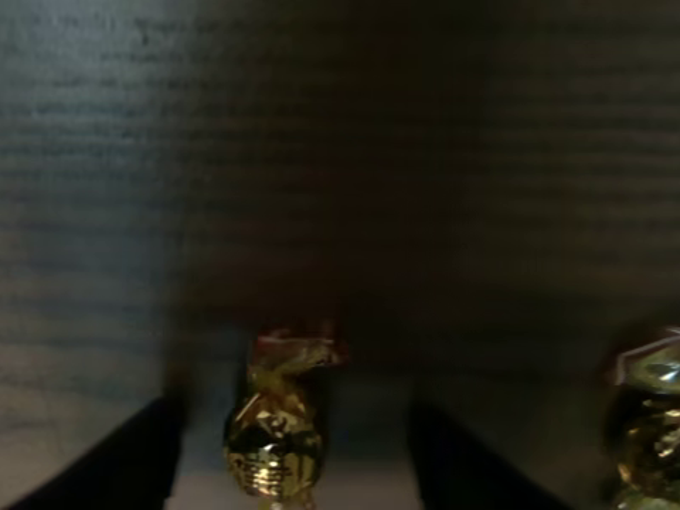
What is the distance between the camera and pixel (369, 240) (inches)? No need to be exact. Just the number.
3
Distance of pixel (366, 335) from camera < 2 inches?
No.
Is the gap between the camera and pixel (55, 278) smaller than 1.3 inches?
No.
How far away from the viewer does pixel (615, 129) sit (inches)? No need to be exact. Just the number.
3
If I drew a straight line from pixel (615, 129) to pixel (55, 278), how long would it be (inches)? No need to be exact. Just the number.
4
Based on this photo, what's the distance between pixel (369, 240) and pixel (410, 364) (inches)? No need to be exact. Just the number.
1
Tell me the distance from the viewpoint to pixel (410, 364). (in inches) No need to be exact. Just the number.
3
